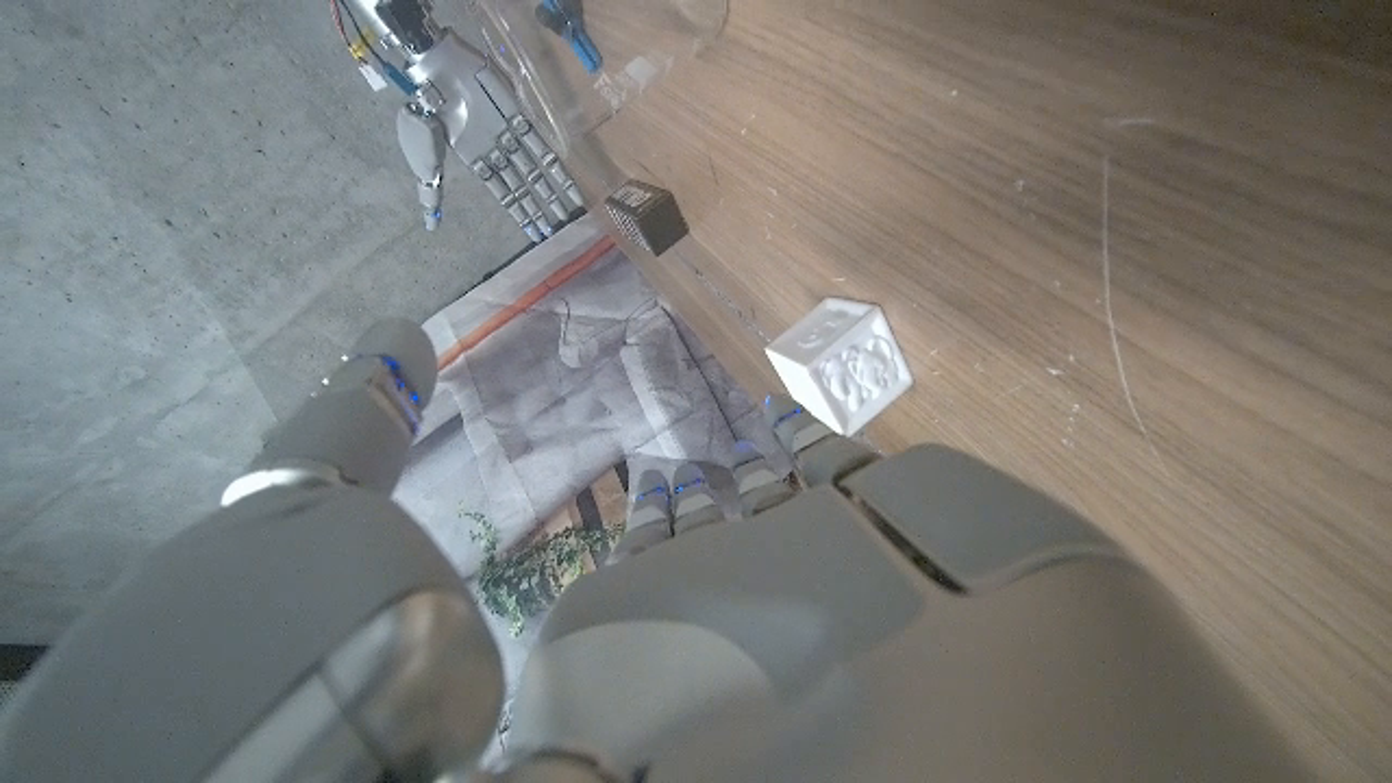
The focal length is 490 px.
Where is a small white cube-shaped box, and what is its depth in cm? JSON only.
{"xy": [838, 359], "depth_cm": 27.1}
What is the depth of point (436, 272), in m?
1.064
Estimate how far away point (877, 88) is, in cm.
17.8
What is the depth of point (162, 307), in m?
0.848
